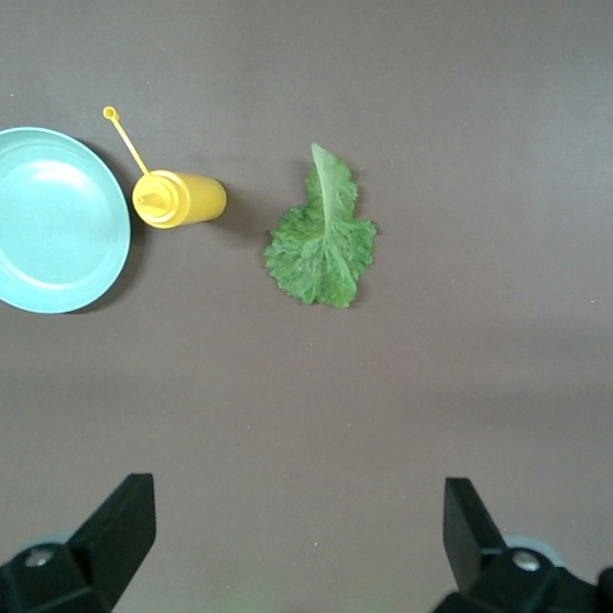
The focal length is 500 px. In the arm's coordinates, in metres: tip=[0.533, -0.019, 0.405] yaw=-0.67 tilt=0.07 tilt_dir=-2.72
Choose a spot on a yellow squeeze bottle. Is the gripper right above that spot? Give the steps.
Yellow squeeze bottle: at (170, 198)
Spot straight below the gripper: (334, 300)
Gap right in the picture ≈ -0.128 m
Gap up in the picture ≈ 0.107 m
Picture right, in the arm's axes = (cos(yaw), sin(yaw)) = (cos(-0.67), sin(-0.67)) = (0.784, -0.621)
Picture up, in the arm's axes = (-sin(yaw), cos(yaw)) = (0.621, 0.784)
Move = gap right × picture right + gap up × picture up = -0.128 × (0.784, -0.621) + 0.107 × (0.621, 0.784) = (-0.034, 0.163) m
Goal = tip + move = (0.533, -0.019) + (-0.034, 0.163) = (0.499, 0.144) m
Distance to move = √((-0.034)² + 0.163²) = 0.167 m
Lined up (within 0.02 m)? 0.167 ≥ 0.02, so no
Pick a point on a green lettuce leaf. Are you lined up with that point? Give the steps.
Green lettuce leaf: at (321, 252)
Spot straight below the gripper: (334, 300)
Gap right in the picture ≈ -0.014 m
Gap up in the picture ≈ 0.054 m
Picture right, in the arm's axes = (cos(yaw), sin(yaw)) = (cos(-0.67), sin(-0.67)) = (0.784, -0.621)
Picture up, in the arm's axes = (-sin(yaw), cos(yaw)) = (0.621, 0.784)
Move = gap right × picture right + gap up × picture up = -0.014 × (0.784, -0.621) + 0.054 × (0.621, 0.784) = (0.023, 0.051) m
Goal = tip + move = (0.533, -0.019) + (0.023, 0.051) = (0.556, 0.032) m
Distance to move = √(0.023² + 0.051²) = 0.056 m
Lined up (within 0.02 m)? 0.056 ≥ 0.02, so no
